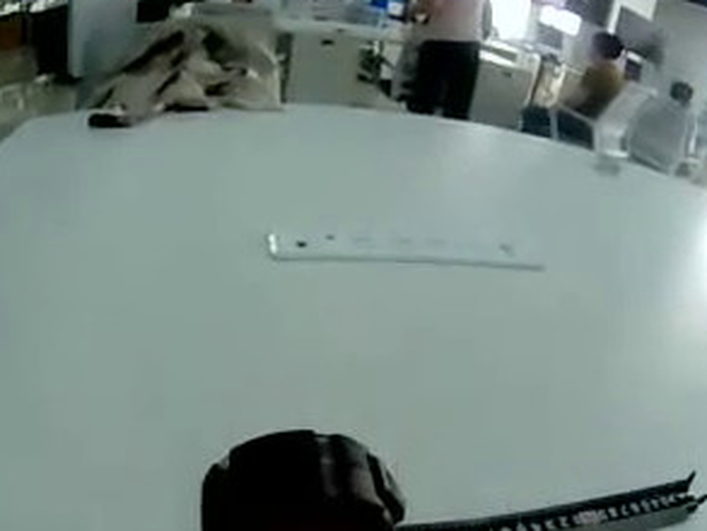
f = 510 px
Now determine: the spot at pixel <425, 469> or the spot at pixel <380, 199>, which is farther from the camera? Reply in plain English.
Answer:
It's the spot at pixel <380, 199>.
please estimate depth for the spot at pixel <655, 133>
Reply in plain English.
Answer:
The depth is 310.2 centimetres.
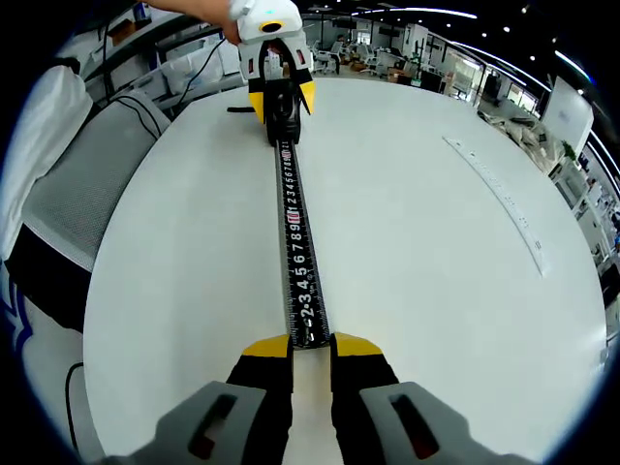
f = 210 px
Now determine: the spot at pixel <184, 161> or the spot at pixel <294, 287>, which is farther from the camera? Reply in plain English.
Answer:
It's the spot at pixel <184, 161>.
please estimate depth for the spot at pixel <433, 246>
Reply in plain English.
Answer:
The depth is 16.7 centimetres.
